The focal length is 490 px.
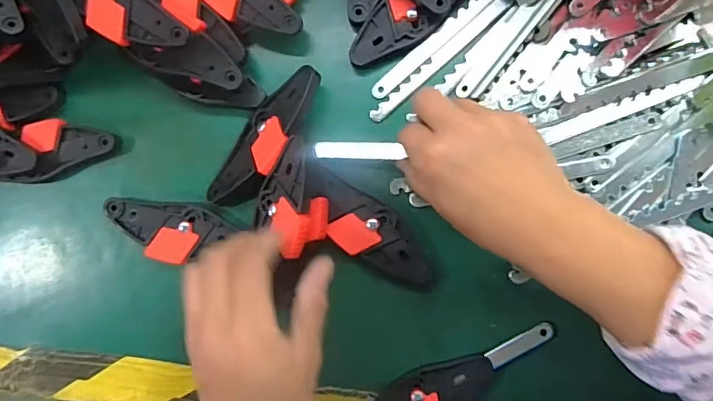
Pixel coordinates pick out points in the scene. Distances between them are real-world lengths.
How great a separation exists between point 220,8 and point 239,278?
0.212m

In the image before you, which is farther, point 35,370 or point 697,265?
point 35,370

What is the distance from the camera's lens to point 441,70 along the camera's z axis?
0.382 metres

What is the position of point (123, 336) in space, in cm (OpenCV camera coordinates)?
(-19.8, 11.5, 41.2)

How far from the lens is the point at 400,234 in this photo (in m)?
0.368

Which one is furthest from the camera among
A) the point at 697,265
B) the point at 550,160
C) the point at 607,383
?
the point at 607,383

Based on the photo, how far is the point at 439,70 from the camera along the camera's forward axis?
382mm

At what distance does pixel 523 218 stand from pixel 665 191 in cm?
15.7

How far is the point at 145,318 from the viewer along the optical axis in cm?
41.2

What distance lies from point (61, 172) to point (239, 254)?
0.210 m

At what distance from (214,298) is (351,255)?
4.49 inches

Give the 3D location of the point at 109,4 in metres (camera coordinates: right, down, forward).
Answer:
(-0.182, -0.144, 0.356)

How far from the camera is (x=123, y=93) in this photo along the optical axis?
415mm

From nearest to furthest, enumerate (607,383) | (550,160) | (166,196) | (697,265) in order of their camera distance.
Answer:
(697,265), (550,160), (607,383), (166,196)

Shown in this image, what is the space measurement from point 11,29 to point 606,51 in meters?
0.441

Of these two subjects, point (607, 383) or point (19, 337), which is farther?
point (19, 337)

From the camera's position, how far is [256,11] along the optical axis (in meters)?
0.375

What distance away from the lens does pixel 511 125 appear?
11.55 inches

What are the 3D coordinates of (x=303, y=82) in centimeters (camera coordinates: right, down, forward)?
(-4.0, -8.9, 36.9)

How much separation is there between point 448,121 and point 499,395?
0.208 metres

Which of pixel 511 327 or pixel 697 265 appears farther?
pixel 511 327

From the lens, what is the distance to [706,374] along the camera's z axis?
0.250 m

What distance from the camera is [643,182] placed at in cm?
35.7
